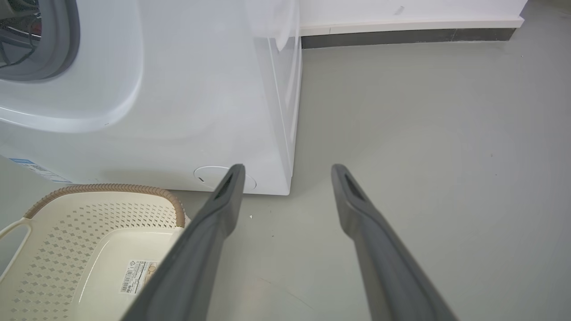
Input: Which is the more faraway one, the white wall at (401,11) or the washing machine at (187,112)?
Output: The white wall.
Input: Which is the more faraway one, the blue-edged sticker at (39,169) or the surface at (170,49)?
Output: The blue-edged sticker at (39,169).
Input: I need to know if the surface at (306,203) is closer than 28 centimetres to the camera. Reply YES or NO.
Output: NO.
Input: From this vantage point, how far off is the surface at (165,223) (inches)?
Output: About 16.7 inches.
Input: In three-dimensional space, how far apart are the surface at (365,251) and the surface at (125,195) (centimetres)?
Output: About 41.9 centimetres.
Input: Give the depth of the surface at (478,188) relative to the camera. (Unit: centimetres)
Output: About 42.6 centimetres.
